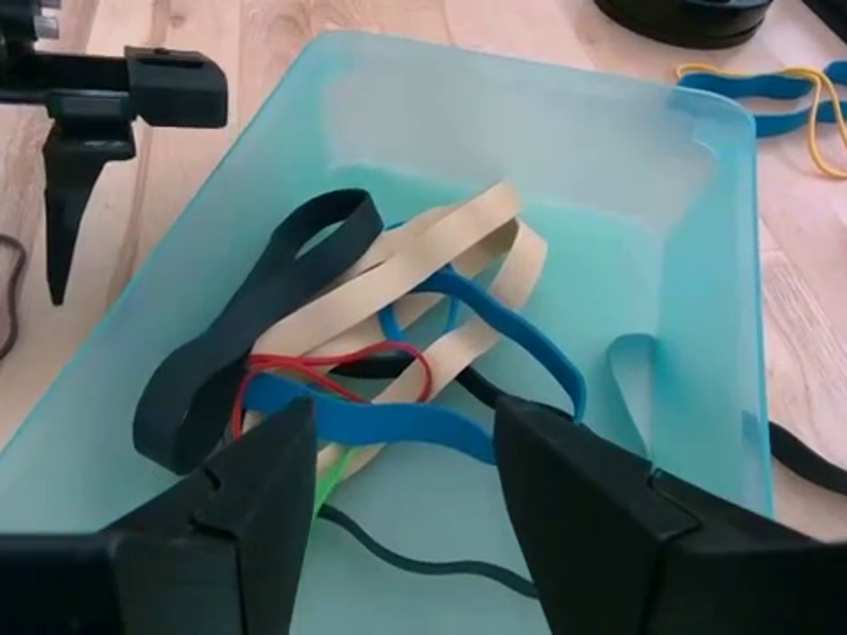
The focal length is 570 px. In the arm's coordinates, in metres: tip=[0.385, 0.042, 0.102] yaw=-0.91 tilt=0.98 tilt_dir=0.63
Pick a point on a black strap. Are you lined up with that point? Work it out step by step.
Black strap: pixel (191, 390)
Going straight down, the gripper lands at: (366, 556)
Error right in the image ≈ -0.059 m
Error up in the image ≈ 0.040 m
Image right, in the arm's axes = (cos(yaw), sin(yaw)) = (cos(-0.91), sin(-0.91)) = (0.614, -0.790)
Image up, in the arm's axes = (-sin(yaw), cos(yaw)) = (0.790, 0.614)
Move = error right × image right + error up × image up = -0.059 × (0.614, -0.790) + 0.040 × (0.790, 0.614) = (-0.005, 0.071) m
Goal = tip + move = (0.385, 0.042) + (-0.005, 0.071) = (0.380, 0.113) m
Distance to move = √((-0.005)² + 0.071²) = 0.071 m
Lined up (within 0.02 m)? 0.071 ≥ 0.02, so no
